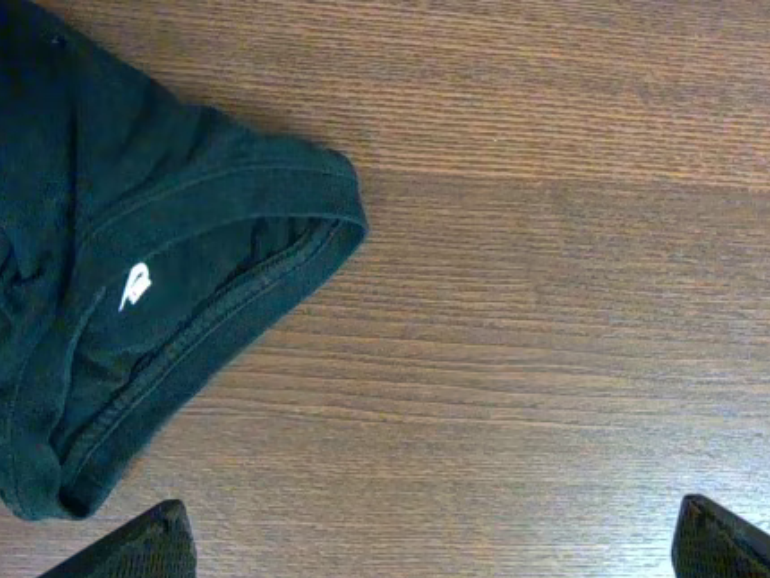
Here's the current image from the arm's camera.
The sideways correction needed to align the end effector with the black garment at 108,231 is 11.5 cm left.
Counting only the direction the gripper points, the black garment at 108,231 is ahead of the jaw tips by 12.4 cm.
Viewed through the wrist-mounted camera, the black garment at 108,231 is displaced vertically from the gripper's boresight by 1.2 cm up.
